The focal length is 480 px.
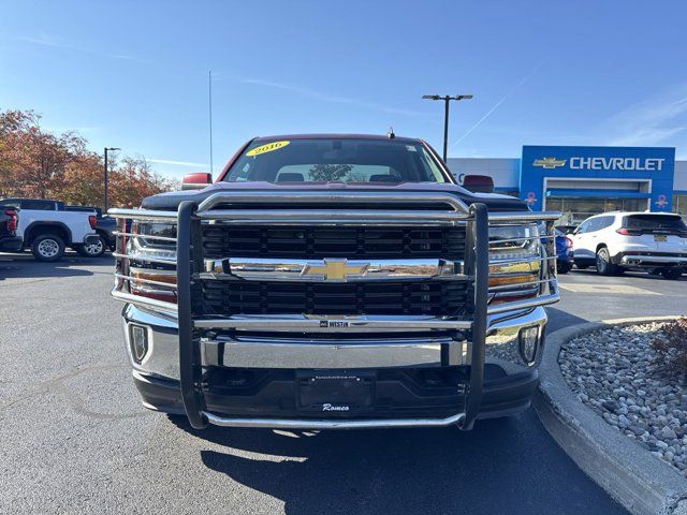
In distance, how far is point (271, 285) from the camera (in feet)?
7.23

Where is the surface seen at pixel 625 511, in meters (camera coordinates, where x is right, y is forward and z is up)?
(1.38, 2.36, -1.24)

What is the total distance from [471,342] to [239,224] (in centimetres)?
116

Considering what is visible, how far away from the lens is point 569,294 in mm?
9000

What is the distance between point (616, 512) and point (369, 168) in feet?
9.37

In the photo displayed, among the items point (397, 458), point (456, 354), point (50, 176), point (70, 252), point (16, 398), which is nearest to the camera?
point (456, 354)

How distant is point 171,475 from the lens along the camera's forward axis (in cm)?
260

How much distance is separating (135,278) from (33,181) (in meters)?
33.6

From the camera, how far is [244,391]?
218cm

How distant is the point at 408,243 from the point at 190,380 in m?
1.16

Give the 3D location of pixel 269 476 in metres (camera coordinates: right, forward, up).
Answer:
(-0.40, 2.61, -1.19)

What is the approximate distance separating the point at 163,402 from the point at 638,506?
2.39m

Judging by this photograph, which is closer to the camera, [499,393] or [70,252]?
[499,393]

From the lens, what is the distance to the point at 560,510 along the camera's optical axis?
2363 mm

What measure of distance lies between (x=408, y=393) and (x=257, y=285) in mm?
845

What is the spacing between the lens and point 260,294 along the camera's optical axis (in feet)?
7.25

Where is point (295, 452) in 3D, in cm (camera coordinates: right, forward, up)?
(-28, 287, -116)

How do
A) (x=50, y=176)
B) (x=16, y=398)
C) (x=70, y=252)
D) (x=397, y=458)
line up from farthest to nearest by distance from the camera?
(x=50, y=176) > (x=70, y=252) > (x=16, y=398) > (x=397, y=458)

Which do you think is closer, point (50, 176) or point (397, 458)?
point (397, 458)

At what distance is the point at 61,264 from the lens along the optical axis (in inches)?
520

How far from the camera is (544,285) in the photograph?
2.47 metres

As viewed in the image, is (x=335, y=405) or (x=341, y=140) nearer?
(x=335, y=405)

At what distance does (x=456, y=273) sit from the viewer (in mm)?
2201
